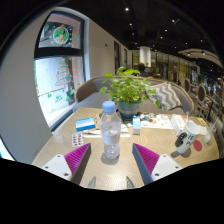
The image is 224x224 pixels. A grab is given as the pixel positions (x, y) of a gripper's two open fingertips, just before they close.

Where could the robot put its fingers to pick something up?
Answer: [[97, 117], [122, 113]]

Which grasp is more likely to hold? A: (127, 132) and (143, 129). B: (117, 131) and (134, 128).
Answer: A

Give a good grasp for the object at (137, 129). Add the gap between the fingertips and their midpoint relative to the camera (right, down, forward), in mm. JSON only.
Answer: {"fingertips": [[128, 127], [142, 126]], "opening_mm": 77, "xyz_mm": [124, 82, 448]}

